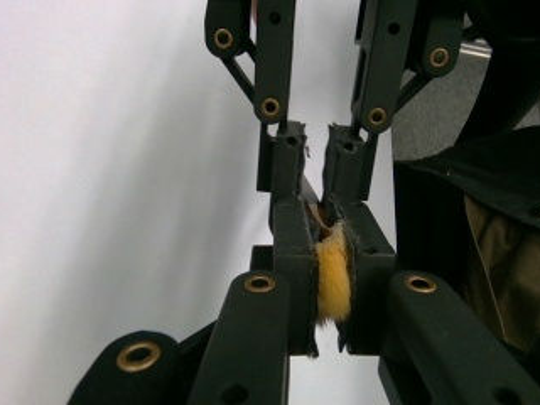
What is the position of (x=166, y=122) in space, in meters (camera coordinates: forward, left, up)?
(0.272, 0.076, 0.059)

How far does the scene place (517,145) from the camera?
36.2 cm

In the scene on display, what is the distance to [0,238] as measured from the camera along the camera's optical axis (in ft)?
0.740

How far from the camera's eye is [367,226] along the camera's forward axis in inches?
3.41

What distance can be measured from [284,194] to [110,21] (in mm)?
282

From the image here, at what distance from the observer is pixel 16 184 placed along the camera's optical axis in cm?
24.1

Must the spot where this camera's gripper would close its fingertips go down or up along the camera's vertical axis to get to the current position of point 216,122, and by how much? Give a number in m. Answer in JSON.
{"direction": "up", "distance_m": 0.067}

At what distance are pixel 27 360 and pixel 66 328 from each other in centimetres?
2.3

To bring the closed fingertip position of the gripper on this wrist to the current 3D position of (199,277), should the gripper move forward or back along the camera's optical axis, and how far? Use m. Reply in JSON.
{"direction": "forward", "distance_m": 0.112}

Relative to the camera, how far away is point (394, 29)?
10.7cm

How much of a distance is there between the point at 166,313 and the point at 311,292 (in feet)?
0.520

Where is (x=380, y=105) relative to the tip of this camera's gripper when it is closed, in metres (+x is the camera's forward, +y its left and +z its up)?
(0.001, -0.020, 0.038)

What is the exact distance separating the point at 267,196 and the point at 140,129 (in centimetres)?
10.4

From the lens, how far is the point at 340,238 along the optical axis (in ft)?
0.284

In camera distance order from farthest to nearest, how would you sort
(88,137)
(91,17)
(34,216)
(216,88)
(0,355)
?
(91,17) > (216,88) > (88,137) > (34,216) > (0,355)

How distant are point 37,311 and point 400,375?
0.210 meters

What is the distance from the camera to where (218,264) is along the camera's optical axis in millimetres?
230

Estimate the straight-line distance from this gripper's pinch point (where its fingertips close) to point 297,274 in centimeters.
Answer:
3.7

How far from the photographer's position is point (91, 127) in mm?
265

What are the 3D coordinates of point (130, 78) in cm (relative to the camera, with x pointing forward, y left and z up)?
(28.7, 10.7, 9.6)

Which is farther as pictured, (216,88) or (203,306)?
(216,88)

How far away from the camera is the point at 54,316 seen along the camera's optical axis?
0.687 feet

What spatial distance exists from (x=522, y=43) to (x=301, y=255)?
0.338m

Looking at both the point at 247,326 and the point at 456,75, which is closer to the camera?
the point at 247,326

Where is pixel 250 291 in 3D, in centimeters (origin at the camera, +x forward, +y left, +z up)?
(7.0, 0.4, -1.7)

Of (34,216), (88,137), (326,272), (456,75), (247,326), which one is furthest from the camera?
(456,75)
